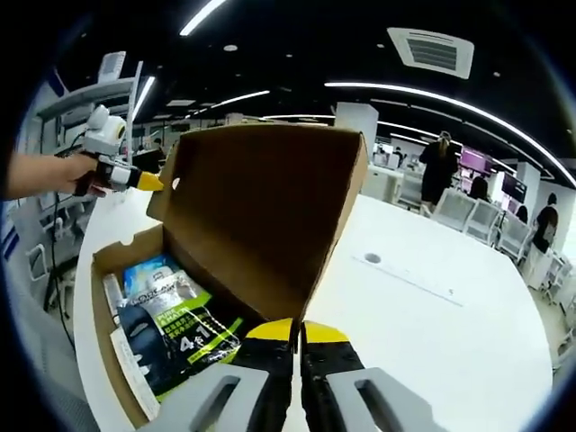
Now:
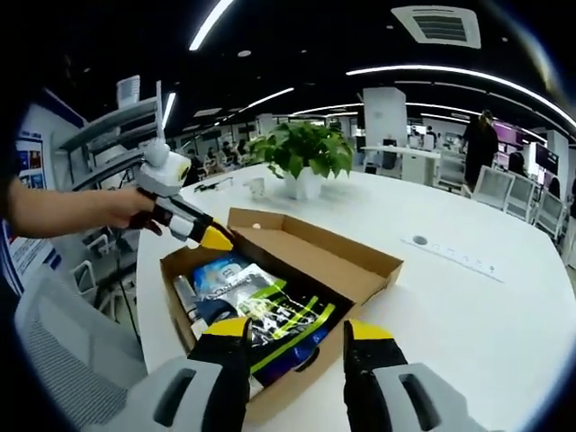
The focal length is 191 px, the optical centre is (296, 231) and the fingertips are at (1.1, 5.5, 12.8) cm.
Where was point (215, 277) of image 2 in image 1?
[145, 280]
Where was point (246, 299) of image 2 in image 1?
[166, 310]
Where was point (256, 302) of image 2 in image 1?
[176, 316]
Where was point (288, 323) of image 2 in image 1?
[207, 346]
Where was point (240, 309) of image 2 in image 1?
[159, 322]
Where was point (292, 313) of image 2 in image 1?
[213, 334]
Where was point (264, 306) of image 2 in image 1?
[183, 322]
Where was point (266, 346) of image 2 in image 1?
[183, 370]
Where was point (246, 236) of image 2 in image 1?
[177, 236]
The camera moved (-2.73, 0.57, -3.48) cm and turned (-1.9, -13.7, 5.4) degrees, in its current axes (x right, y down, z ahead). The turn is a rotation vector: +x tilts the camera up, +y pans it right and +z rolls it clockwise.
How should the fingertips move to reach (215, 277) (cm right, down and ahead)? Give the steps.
Same point in image 1: (145, 280)
Lens distortion: too large to triangulate
Estimated depth ≈ 31.7 cm
Right of the camera ≈ -14.7 cm
Down from the camera ≈ 8.4 cm
From the fingertips = (right, down, depth) - fingertips = (-14.7, 8.4, 31.7) - (1.1, 5.5, 12.8) = (-15.8, 2.9, 18.9) cm
Between the fingers? no
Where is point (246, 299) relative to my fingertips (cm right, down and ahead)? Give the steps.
Same point in image 1: (166, 310)
Lens distortion: too large to triangulate
Estimated depth ≈ 22.1 cm
Right of the camera ≈ -6.3 cm
Down from the camera ≈ 8.4 cm
From the fingertips = (right, down, depth) - fingertips = (-6.3, 8.4, 22.1) - (1.1, 5.5, 12.8) = (-7.4, 2.9, 9.3) cm
Between the fingers? no
